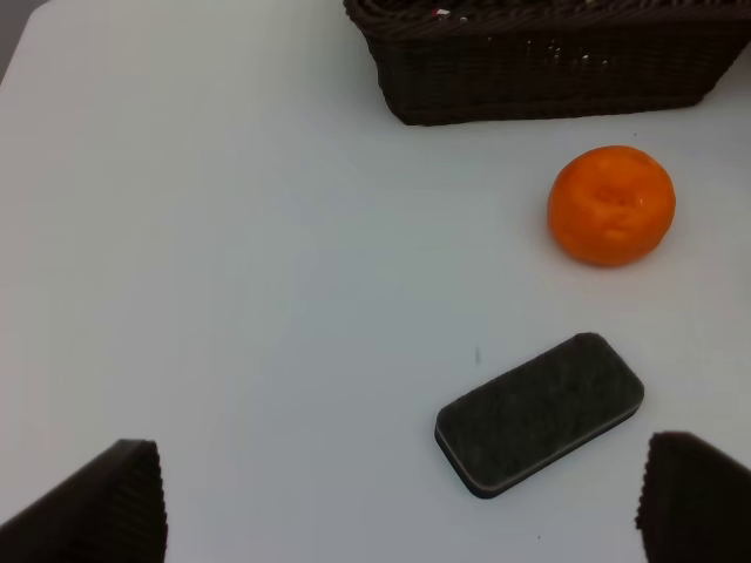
Which side edge of the image, right or left, would the dark eraser seen at [541, 412] reach first if pushed sideways along the shortest route out? Answer: right
Quick one, camera's view: which side of the dark eraser seen at [541, 412] is farther from the gripper, right or left? Answer: right
